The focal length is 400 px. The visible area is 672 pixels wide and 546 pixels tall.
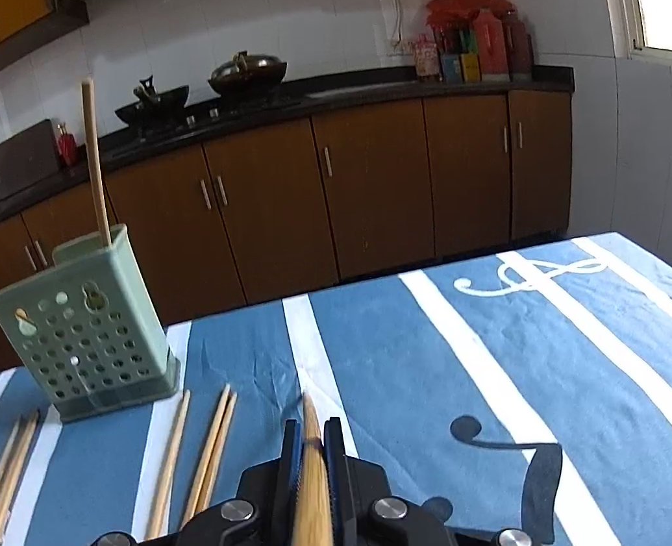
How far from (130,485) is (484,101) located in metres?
1.57

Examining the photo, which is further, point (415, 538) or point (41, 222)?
point (41, 222)

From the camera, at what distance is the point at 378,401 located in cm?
28.0

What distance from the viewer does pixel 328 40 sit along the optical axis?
1665mm

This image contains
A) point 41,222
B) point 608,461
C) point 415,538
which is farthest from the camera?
point 41,222

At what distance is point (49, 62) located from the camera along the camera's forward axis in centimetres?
137.0

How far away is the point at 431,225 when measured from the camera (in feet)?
5.13

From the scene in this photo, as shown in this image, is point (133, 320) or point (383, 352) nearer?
point (133, 320)

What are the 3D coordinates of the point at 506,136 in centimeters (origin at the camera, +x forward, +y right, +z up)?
(144.6, 68.1, 56.6)

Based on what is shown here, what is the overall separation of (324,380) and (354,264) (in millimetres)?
1275

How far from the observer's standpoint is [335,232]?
149.7cm

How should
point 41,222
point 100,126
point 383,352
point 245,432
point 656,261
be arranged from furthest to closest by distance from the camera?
1. point 100,126
2. point 41,222
3. point 656,261
4. point 383,352
5. point 245,432

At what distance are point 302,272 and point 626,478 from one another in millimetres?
1403

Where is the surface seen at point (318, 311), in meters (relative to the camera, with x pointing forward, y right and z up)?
(0.396, -0.017, -0.038)

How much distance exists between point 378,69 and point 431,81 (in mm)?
257

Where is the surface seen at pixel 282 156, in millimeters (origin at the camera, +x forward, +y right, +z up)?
(1326, -176, 400)

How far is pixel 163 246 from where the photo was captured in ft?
4.47

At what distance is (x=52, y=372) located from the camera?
0.27 metres

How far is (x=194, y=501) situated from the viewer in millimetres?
210

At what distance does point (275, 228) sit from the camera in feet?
4.71

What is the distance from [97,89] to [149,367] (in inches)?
71.71

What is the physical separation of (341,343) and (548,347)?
0.596 ft

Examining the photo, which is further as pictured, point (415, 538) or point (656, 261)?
point (656, 261)
